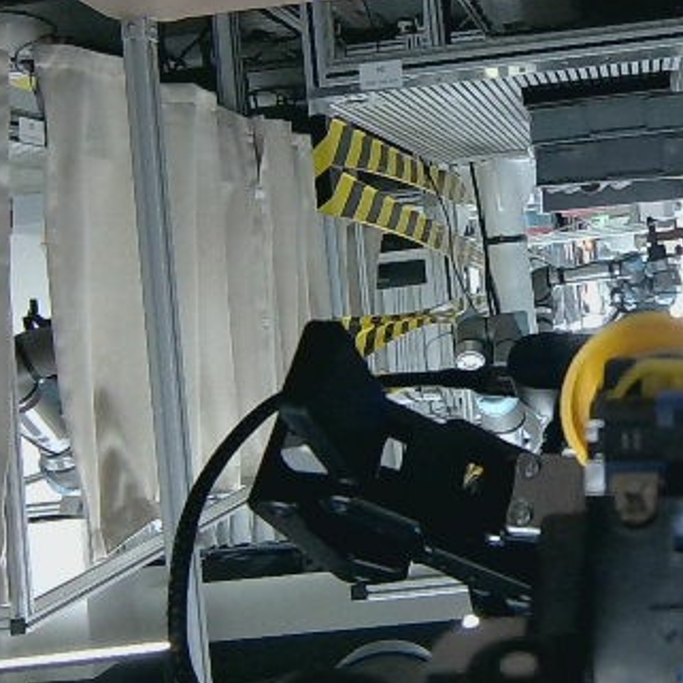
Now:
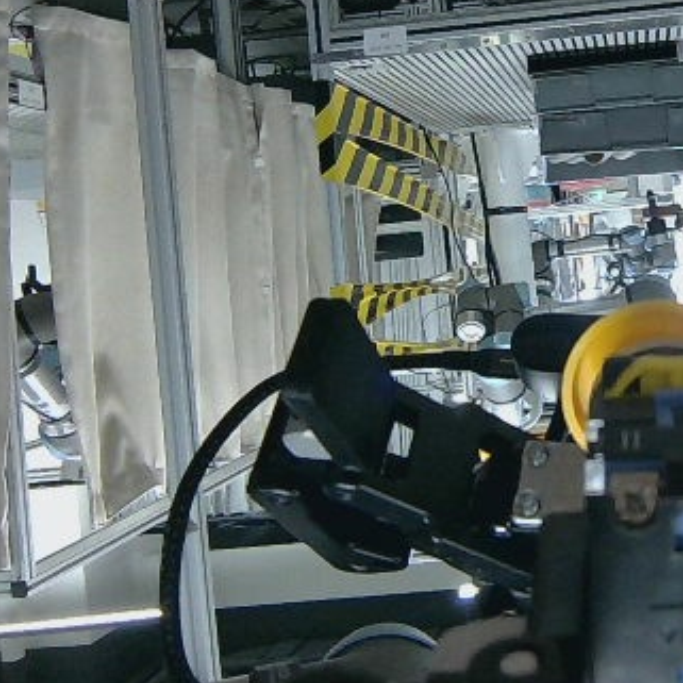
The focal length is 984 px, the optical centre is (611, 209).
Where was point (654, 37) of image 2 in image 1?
[647, 68]
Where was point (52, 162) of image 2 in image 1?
[52, 198]
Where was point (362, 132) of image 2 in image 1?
[360, 165]
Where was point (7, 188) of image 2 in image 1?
[8, 223]
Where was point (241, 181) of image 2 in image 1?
[241, 213]
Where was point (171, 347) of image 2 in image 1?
[165, 385]
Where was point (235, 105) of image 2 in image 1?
[235, 137]
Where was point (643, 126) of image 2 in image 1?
[639, 156]
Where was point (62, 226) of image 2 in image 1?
[62, 261]
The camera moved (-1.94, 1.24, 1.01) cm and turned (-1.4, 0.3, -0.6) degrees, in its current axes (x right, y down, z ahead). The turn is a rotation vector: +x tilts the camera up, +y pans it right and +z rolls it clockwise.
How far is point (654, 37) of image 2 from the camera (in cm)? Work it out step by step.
Match in image 1: (647, 68)
Lens distortion: small
Without the rotation = (647, 68) rotated by (1.4, -0.3, 0.6) degrees = (644, 44)
Parallax in x = 644 - 654 = -10 px
Pixels from centre = 644 - 611 = 33 px
Depth = (focal length * move right - pixels from centre * move ahead) / parallax = (984 * (-1.94) - 33 * 1.01) / (-10) = (-1908.96 - 33.33) / (-10) = -1942.29 / (-10) = 194.2 cm
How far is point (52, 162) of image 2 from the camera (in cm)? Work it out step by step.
Match in image 1: (52, 198)
Lens distortion: small
Without the rotation = (52, 198) rotated by (1.4, -0.3, 0.6) degrees = (45, 168)
Parallax in x = 45 - 52 = -7 px, too small to triangulate
Estimated depth: about 215.3 cm
